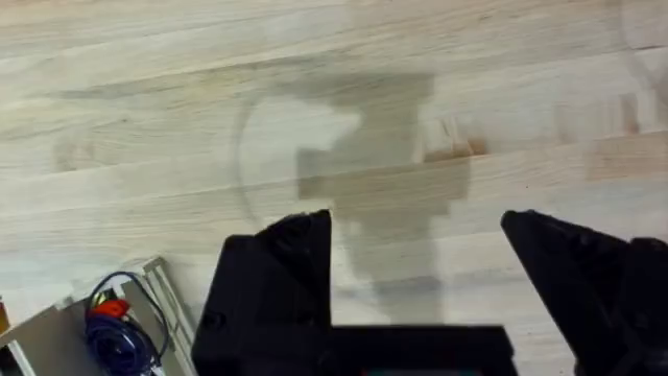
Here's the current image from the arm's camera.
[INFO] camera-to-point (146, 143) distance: 44.9 centimetres.
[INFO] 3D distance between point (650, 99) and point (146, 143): 56.9 centimetres.
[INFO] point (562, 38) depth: 40.9 centimetres.
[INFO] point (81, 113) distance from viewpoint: 44.7 centimetres.
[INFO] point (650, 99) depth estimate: 41.5 centimetres.
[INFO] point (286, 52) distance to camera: 42.5 centimetres.
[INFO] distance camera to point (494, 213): 44.3 centimetres.
